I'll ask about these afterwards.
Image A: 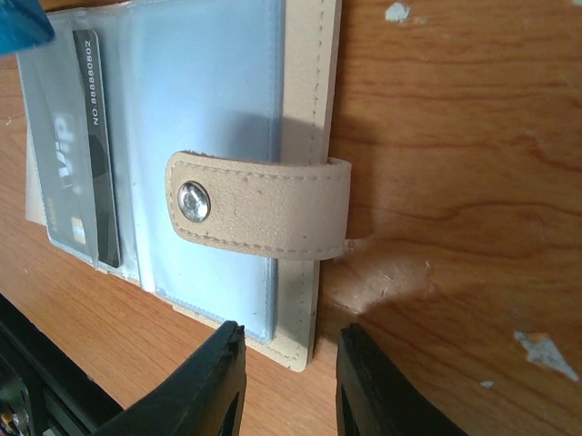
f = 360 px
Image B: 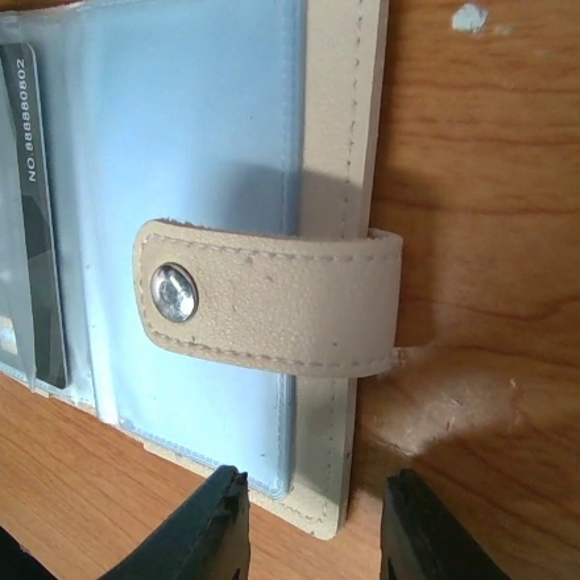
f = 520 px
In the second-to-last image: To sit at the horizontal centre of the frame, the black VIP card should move right.
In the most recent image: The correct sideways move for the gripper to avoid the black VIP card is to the right.
